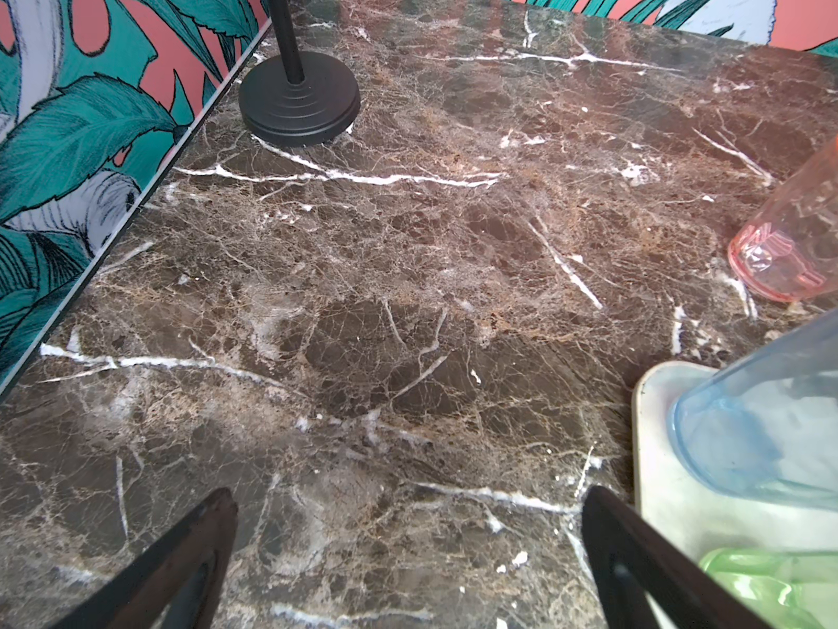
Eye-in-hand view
the black microphone stand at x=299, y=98 horizontal side vs hand ... left
the black microphone stand above/below tool axis (wrist cam) (mm; count up as positive) ... 99
the black microphone stand forward separation from the jaw tips along the tool axis (mm) ... 308
